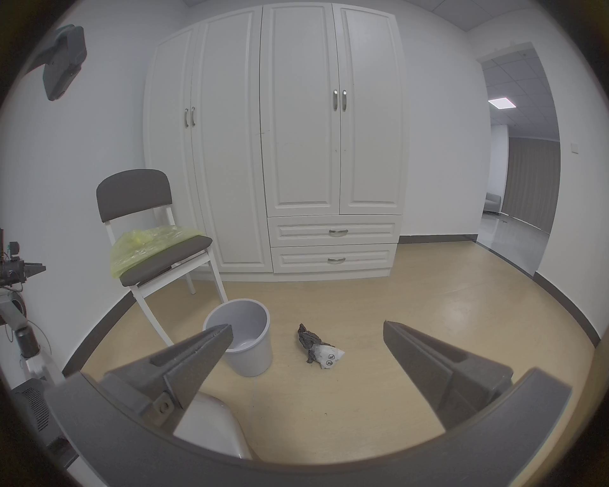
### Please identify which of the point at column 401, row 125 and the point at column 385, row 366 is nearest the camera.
the point at column 385, row 366

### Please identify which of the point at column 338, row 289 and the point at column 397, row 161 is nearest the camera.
the point at column 397, row 161

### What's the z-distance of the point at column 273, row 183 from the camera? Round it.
82cm

